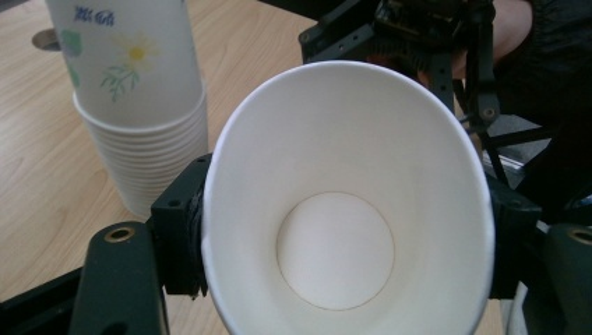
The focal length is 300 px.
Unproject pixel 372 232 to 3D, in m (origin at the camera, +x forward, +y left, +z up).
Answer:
(0.109, -0.027, -0.023)

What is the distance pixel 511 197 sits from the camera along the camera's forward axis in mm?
73

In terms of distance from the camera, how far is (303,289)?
106 mm

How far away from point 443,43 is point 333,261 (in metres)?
0.141

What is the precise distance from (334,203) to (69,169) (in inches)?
9.60

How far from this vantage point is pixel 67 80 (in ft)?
1.028

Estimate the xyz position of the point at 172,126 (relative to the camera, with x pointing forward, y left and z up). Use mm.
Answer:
(171, 70, 23)

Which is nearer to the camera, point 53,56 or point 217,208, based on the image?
point 217,208

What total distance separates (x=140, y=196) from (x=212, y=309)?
9.3 centimetres

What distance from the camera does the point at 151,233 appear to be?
0.224 ft

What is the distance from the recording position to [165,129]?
169 millimetres

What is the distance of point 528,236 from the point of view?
6.8 centimetres

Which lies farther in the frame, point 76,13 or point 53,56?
point 53,56

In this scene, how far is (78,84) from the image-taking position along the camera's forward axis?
149 mm

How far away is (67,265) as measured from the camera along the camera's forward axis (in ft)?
0.676

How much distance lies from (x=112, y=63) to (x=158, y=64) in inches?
0.76

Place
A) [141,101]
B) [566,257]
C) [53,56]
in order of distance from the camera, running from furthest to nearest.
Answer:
[53,56] > [141,101] > [566,257]
